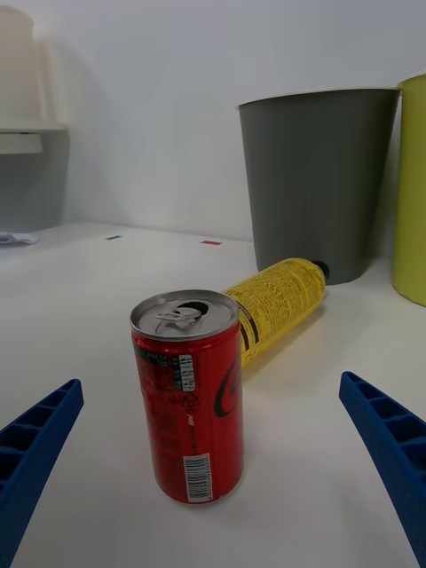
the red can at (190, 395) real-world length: 10.9 cm
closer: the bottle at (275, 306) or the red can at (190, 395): the red can
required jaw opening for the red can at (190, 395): 4.7 cm
